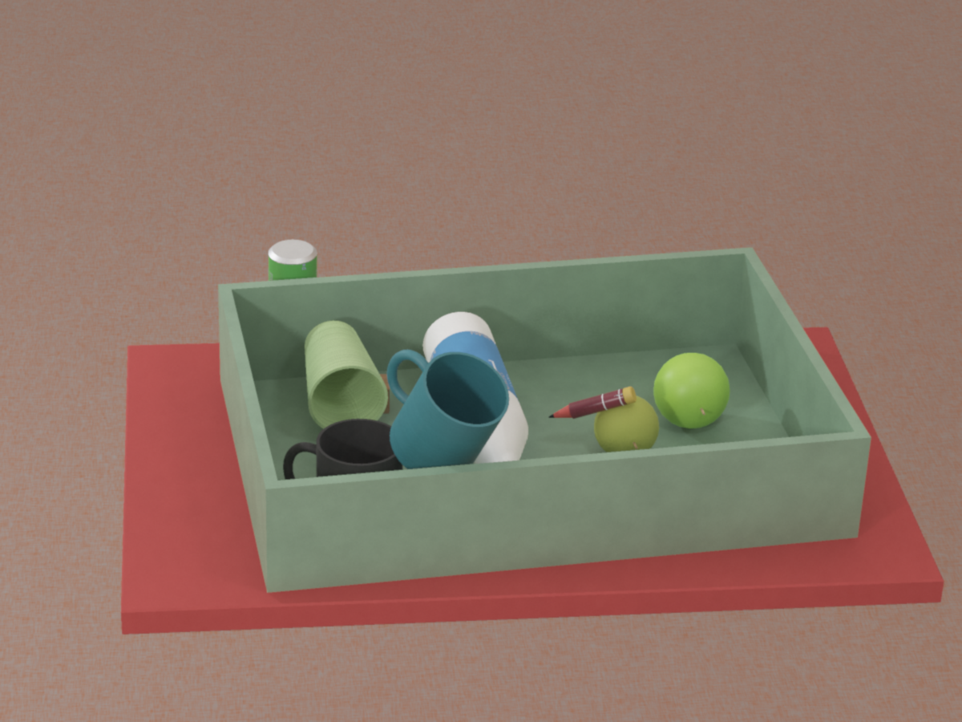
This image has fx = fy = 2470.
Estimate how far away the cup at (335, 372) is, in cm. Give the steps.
Physical size ~ 7.2 cm
Opposite edges: (307, 377), (374, 367)
Apparent size = sqrt((374 - 307)**2 + (377 - 367)**2) = 68 px
Distance from the camera = focal length * physical size / apparent size = 2470 * 7.2 / 68 = 261.5 cm
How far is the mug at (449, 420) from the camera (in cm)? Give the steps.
Physical size ~ 10.9 cm
Opposite edges: (446, 352), (451, 465)
Apparent size = sqrt((451 - 446)**2 + (465 - 352)**2) = 113 px
Distance from the camera = focal length * physical size / apparent size = 2470 * 10.9 / 113 = 238.3 cm
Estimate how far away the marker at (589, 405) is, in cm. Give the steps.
Physical size ~ 9.8 cm
Opposite edges: (548, 417), (635, 393)
Apparent size = sqrt((635 - 548)**2 + (417 - 393)**2) = 90 px
Distance from the camera = focal length * physical size / apparent size = 2470 * 9.8 / 90 = 269.0 cm
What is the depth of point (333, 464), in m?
2.41
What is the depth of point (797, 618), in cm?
353.7
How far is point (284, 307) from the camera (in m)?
2.68
